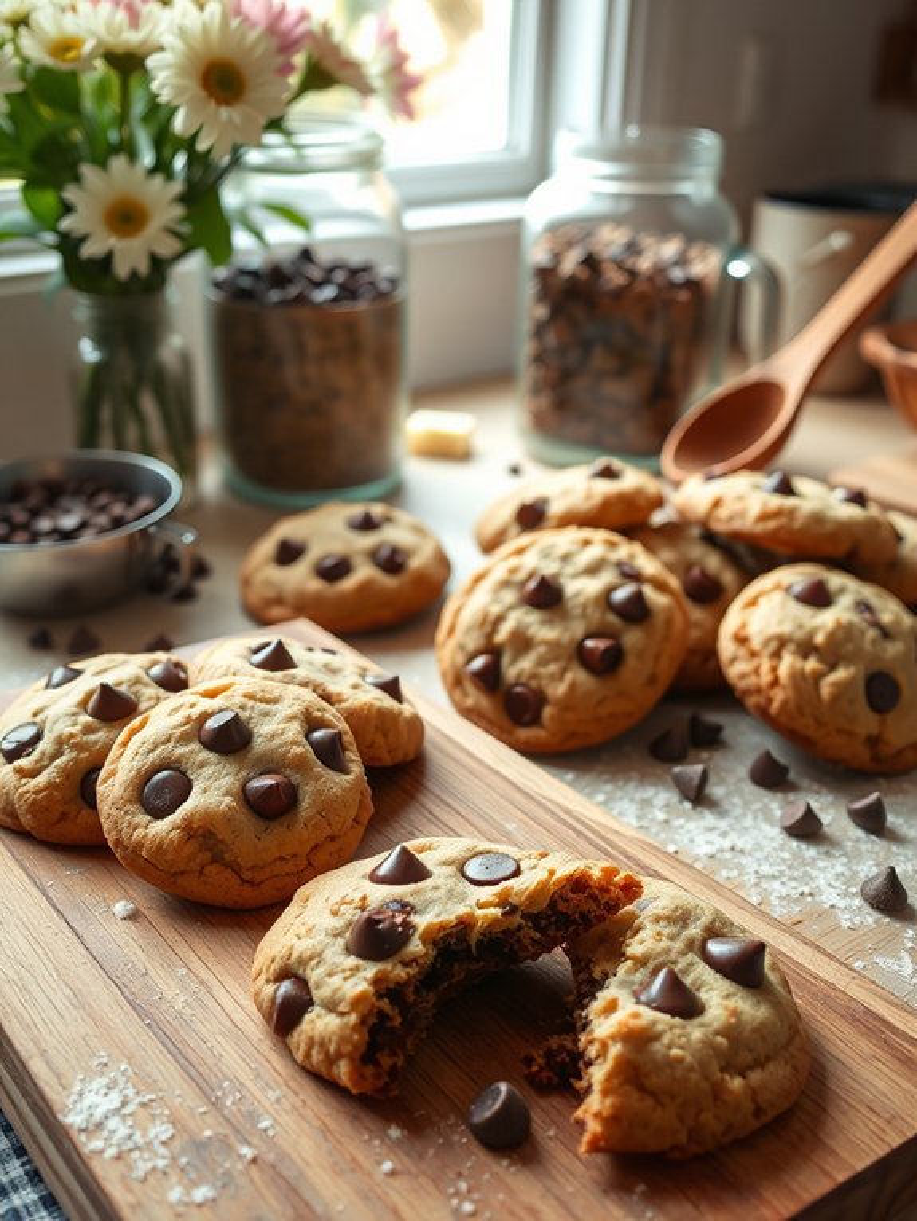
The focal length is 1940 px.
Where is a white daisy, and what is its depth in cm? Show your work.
Location: (125, 215)
Edges: (72, 184), (182, 249)
Span in the image = √((182 - 72)² + (249 - 184)²) = 128 px
Actual span ≈ 4.6 cm
Distance from the camera = focal length × actual span / span in the image = 1940 × 4.6 / 128 = 69.7 cm
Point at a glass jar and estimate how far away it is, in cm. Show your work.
Location: (313, 322)
Edges: (306, 504), (319, 118)
Span in the image = √((319 - 306)² + (504 - 118)²) = 386 px
Actual span ≈ 15.6 cm
Distance from the camera = focal length × actual span / span in the image = 1940 × 15.6 / 386 = 78.4 cm
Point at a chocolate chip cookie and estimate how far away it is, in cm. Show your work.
Location: (415, 944)
Edges: (265, 1017), (610, 864)
Span in the image = √((610 - 265)² + (1017 - 864)²) = 377 px
Actual span ≈ 10.1 cm
Distance from the camera = focal length × actual span / span in the image = 1940 × 10.1 / 377 = 52.0 cm
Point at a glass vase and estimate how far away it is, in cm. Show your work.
Location: (134, 381)
Edges: (101, 295), (184, 504)
Span in the image = √((184 - 101)² + (504 - 295)²) = 225 px
Actual span ≈ 8.8 cm
Distance from the camera = focal length × actual span / span in the image = 1940 × 8.8 / 225 = 75.9 cm
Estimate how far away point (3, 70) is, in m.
0.671
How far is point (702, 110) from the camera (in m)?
0.967
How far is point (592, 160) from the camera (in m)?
0.810
